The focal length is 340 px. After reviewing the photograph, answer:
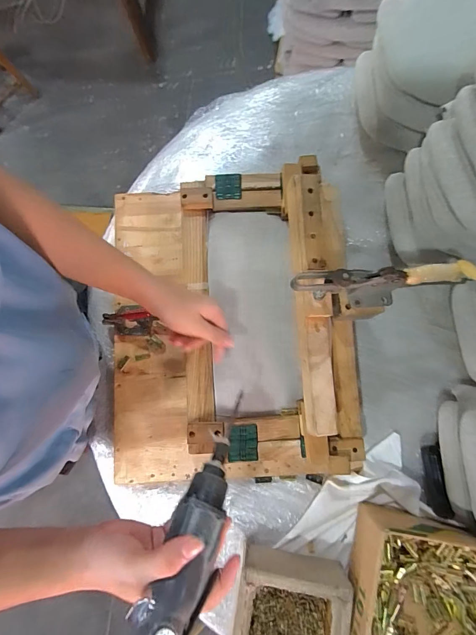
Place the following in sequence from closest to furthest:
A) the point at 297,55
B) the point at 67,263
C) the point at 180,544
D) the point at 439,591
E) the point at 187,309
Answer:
the point at 180,544
the point at 67,263
the point at 187,309
the point at 439,591
the point at 297,55

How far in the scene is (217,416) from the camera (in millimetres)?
554

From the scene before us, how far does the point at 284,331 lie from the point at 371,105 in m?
0.48

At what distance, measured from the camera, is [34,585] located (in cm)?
31.6

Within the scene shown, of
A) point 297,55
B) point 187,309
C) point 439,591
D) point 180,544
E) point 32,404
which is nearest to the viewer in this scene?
point 180,544

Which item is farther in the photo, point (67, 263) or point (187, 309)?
point (187, 309)

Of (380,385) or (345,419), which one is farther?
(380,385)

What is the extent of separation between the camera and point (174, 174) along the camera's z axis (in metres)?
0.72

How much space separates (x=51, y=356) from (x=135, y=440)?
29.5 cm

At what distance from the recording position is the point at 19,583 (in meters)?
0.32

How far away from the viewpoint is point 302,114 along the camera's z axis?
2.329ft

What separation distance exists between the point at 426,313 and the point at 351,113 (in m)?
0.44

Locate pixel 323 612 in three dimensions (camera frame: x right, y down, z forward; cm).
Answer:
(13.4, 46.6, 53.2)

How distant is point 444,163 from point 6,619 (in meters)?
2.03

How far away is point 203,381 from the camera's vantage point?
0.57 metres

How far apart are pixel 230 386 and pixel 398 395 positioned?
0.31 m

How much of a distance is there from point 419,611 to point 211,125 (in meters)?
0.97

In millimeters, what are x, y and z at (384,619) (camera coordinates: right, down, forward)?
(232, 479, 535)

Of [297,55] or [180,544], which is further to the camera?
[297,55]

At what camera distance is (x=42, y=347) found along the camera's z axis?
332 mm

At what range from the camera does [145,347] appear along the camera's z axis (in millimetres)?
618

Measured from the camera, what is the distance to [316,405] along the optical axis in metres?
0.49

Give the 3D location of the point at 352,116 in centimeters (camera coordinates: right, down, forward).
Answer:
(23.7, -41.3, 69.5)
